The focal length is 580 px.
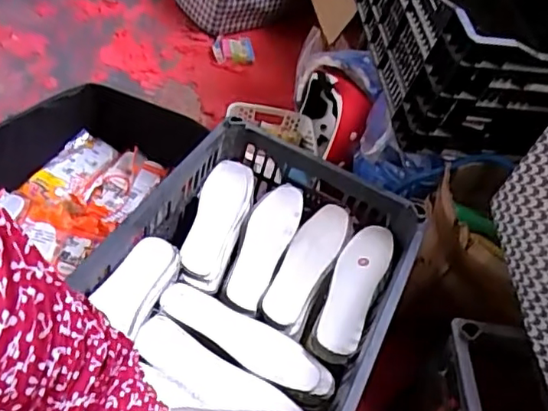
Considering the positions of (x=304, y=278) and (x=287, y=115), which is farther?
(x=287, y=115)

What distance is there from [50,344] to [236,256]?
0.570m

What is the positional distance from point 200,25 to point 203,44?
0.519 ft

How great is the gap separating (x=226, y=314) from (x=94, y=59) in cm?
97.6

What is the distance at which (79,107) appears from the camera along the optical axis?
1.070m

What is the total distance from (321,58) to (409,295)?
0.555 metres

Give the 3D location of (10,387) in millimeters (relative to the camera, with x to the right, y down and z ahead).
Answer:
(-124, 86, 268)

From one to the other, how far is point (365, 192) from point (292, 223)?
0.119m

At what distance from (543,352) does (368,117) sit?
0.527 metres

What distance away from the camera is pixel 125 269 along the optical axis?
730mm

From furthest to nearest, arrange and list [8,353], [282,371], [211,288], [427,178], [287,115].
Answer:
[287,115] > [427,178] > [211,288] > [282,371] > [8,353]

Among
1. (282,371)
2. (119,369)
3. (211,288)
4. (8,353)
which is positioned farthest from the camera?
(211,288)

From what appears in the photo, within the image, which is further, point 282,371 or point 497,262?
point 497,262

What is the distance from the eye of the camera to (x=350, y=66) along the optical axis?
1203mm

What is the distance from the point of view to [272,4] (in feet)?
5.357

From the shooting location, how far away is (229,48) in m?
1.569

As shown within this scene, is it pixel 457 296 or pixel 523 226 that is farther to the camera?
pixel 457 296

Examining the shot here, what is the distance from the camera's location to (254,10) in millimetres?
1630

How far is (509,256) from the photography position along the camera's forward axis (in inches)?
31.52

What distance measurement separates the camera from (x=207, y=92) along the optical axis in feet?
4.709

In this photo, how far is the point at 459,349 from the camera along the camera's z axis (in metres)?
0.732

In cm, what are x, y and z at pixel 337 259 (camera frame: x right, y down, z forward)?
(9.2, 7.9, 86.6)

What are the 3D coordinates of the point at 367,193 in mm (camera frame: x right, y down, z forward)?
(140, -20, 889)
